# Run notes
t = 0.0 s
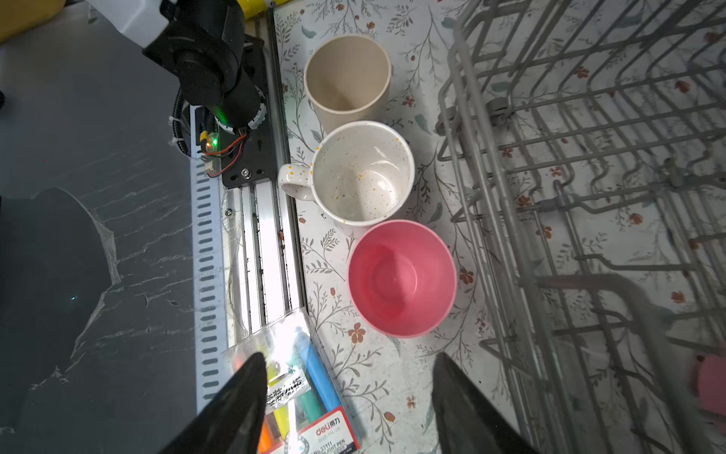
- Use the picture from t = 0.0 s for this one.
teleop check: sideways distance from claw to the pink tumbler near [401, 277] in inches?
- Right 2.4 inches
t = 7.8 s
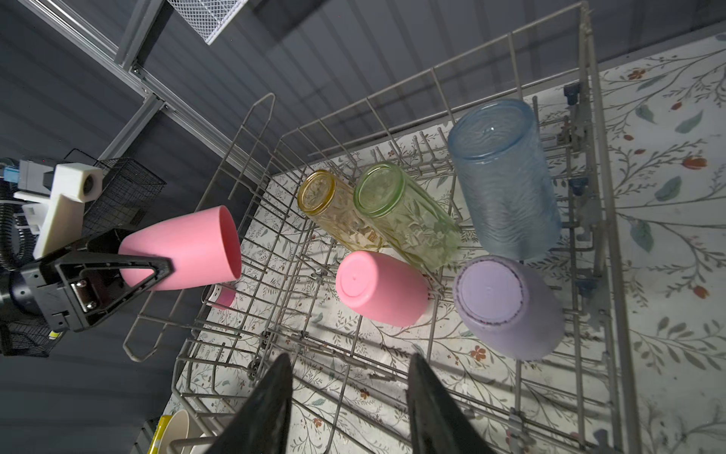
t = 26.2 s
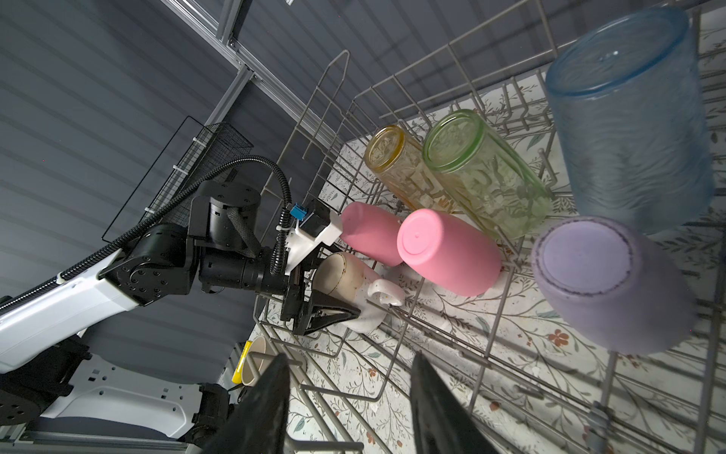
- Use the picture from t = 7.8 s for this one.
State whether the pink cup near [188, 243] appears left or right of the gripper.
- Left
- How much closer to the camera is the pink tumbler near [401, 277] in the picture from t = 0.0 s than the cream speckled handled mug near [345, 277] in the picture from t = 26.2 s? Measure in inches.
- 2.2 inches
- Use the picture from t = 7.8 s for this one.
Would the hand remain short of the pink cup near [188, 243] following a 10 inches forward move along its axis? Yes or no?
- No
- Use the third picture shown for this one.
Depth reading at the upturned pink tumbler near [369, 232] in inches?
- About 14.3 inches
